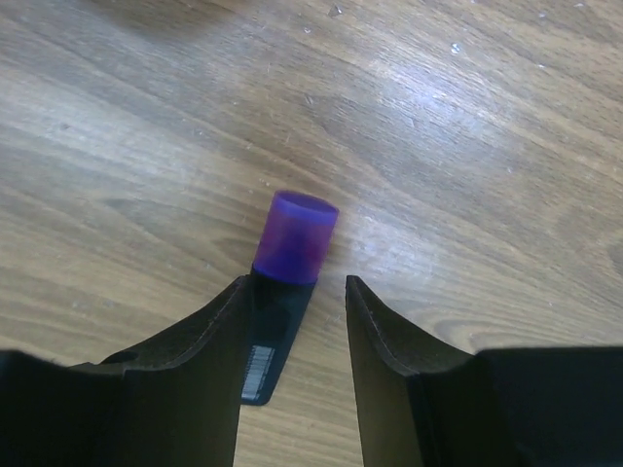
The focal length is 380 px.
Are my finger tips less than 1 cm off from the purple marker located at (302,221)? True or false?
false
